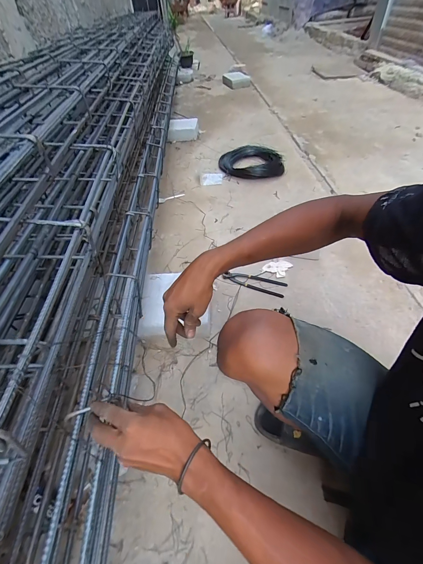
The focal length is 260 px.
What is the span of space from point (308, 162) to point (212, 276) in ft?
4.209

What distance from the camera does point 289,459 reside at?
554mm

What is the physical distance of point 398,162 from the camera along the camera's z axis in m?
1.278

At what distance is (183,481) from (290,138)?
1766 mm

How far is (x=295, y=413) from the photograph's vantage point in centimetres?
32.1

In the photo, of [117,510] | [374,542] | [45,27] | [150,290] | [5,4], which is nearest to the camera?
[374,542]

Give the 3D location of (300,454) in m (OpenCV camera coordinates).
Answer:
(0.188, 0.363, 0.556)

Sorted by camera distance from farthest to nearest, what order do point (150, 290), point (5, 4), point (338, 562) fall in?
1. point (5, 4)
2. point (150, 290)
3. point (338, 562)

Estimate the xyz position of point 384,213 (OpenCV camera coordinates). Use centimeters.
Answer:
(20.8, -8.2, 31.7)

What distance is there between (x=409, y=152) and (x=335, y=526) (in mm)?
1571

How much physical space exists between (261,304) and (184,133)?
136.9cm

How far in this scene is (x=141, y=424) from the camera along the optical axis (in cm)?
30.6

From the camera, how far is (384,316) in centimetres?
75.2

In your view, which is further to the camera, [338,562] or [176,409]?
[176,409]

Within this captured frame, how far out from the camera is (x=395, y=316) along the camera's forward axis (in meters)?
0.748

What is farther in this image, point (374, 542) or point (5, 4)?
point (5, 4)

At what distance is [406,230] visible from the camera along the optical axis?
290 mm

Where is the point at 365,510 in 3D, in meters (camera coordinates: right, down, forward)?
(0.228, 0.340, 0.392)

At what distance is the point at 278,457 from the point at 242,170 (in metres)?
1.185

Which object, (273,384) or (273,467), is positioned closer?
(273,384)

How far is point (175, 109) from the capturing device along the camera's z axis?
2152mm

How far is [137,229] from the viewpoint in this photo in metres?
1.008

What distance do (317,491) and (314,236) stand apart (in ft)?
1.626
